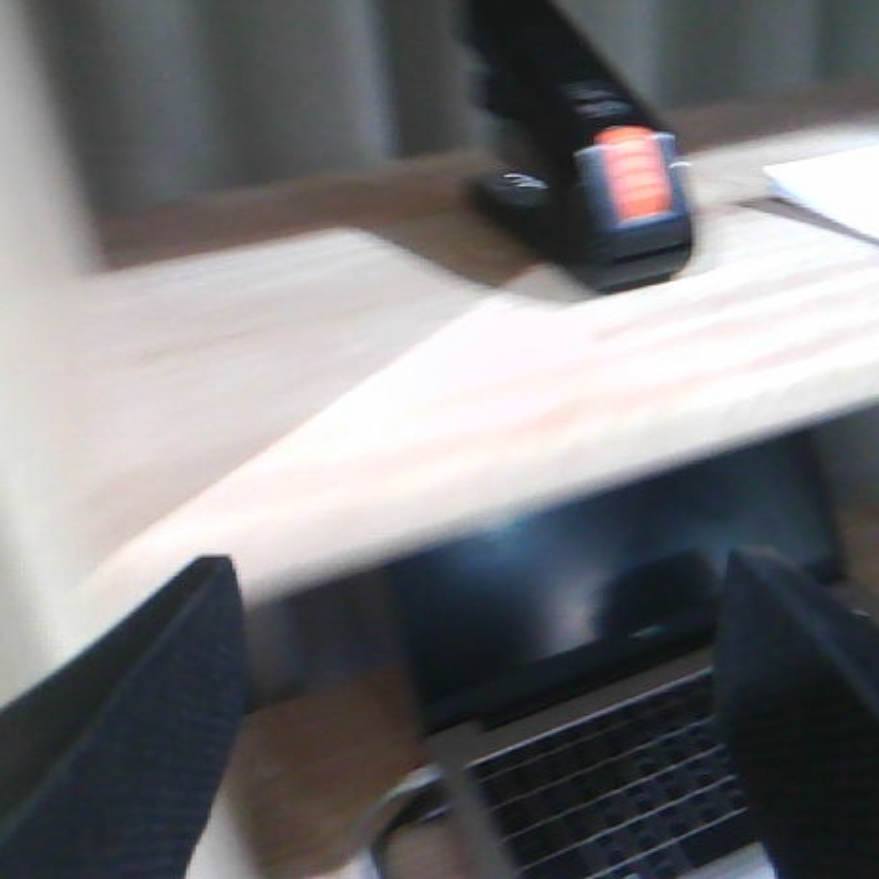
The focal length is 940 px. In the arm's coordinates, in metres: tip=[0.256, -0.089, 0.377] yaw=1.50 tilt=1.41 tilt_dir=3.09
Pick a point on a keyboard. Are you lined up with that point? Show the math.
Keyboard: pixel (626, 794)
Going straight down, the gripper lands at: (511, 821)
Gap right in the image ≈ 0.045 m
Gap up in the image ≈ 0.234 m
Image right, in the arm's axes = (cos(yaw), sin(yaw)) = (cos(1.50), sin(1.50)) = (0.071, 0.997)
Image up, in the arm's axes = (-sin(yaw), cos(yaw)) = (-0.997, 0.071)
Move = gap right × image right + gap up × image up = 0.045 × (0.071, 0.997) + 0.234 × (-0.997, 0.071) = (-0.230, 0.061) m
Target = tip + move = (0.256, -0.089) + (-0.230, 0.061) = (0.026, -0.028) m
Distance to move = √((-0.230)² + 0.061²) = 0.238 m
Lined up (within 0.02 m)? 0.238 ≥ 0.02, so no
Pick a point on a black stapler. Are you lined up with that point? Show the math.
Black stapler: pixel (592, 195)
Going straight down, the gripper lands at: (511, 821)
Gap right in the image ≈ 0.035 m
Gap up in the image ≈ 0.199 m
Image right, in the arm's axes = (cos(yaw), sin(yaw)) = (cos(1.50), sin(1.50)) = (0.071, 0.997)
Image up, in the arm's axes = (-sin(yaw), cos(yaw)) = (-0.997, 0.071)
Move = gap right × image right + gap up × image up = 0.035 × (0.071, 0.997) + 0.199 × (-0.997, 0.071) = (-0.196, 0.049) m
Target = tip + move = (0.256, -0.089) + (-0.196, 0.049) = (0.060, -0.040) m
Distance to move = √((-0.196)² + 0.049²) = 0.202 m
Lined up (within 0.02 m)? 0.202 ≥ 0.02, so no
